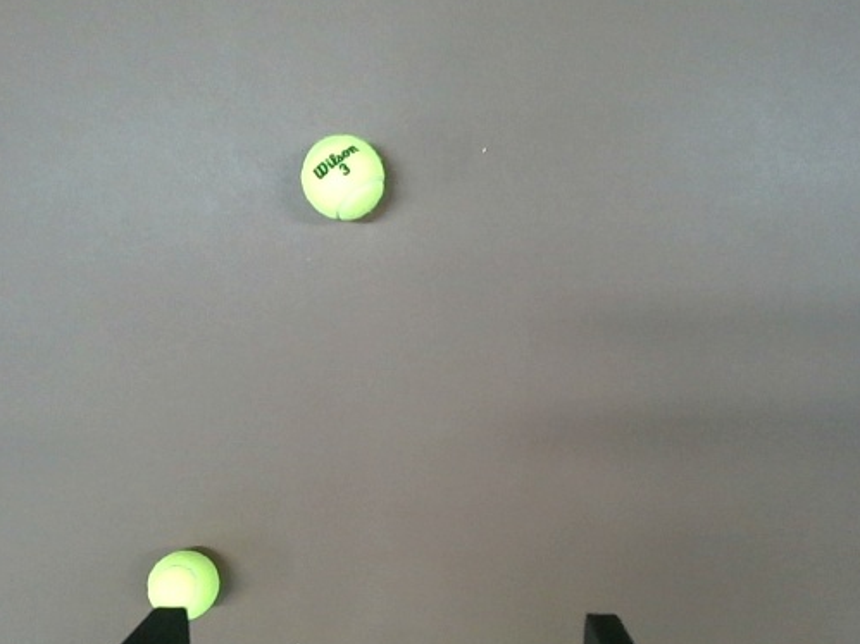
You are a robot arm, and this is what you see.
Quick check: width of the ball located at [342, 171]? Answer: 6.6 centimetres
